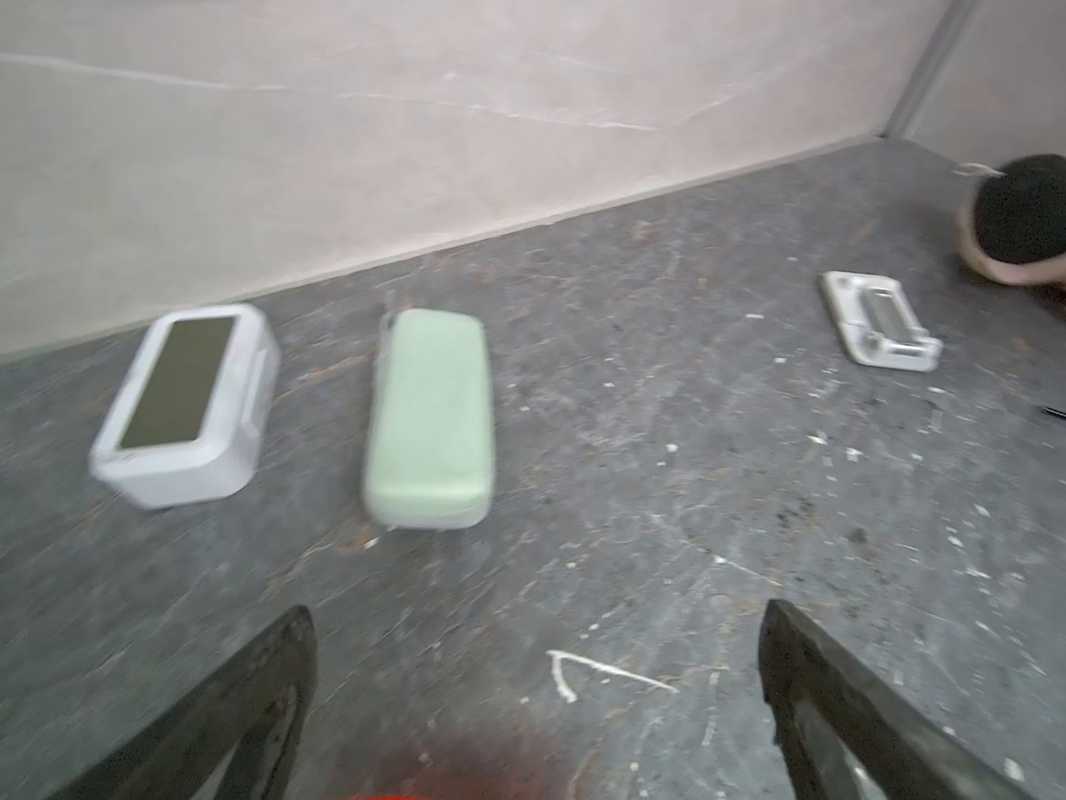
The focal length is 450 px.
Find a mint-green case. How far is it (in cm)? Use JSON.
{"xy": [430, 443], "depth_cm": 28.0}
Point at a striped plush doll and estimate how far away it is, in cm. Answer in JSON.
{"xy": [1039, 231], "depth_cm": 40.7}
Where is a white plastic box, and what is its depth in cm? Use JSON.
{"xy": [182, 431], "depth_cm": 28.0}
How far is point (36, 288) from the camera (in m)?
0.40
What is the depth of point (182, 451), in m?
0.27
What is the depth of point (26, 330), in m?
0.41
